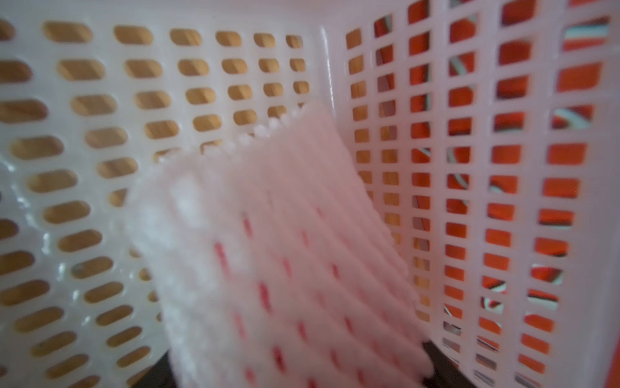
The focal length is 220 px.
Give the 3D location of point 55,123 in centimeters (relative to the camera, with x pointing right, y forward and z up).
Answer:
(-8.0, 7.0, 2.0)

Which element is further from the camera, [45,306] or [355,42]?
[355,42]

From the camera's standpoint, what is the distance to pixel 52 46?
2.61 inches

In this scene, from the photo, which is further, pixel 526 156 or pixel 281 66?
pixel 281 66

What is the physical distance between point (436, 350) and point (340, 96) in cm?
11.3

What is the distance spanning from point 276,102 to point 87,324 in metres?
0.117

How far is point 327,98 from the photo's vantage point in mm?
123

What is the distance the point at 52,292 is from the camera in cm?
7.8

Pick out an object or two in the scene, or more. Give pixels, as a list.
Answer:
- netted apple (284, 252)

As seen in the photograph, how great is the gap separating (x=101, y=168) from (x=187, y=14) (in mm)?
63

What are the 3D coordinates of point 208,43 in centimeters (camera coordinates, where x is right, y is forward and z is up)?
(-3.9, 8.8, 5.5)

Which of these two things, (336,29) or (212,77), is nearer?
(212,77)

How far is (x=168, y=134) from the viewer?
88 mm

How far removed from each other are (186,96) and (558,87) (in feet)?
0.432

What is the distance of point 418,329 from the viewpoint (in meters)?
0.066

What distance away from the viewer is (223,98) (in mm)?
95

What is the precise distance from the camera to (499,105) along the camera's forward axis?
8.0cm

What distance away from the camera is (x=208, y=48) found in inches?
3.49
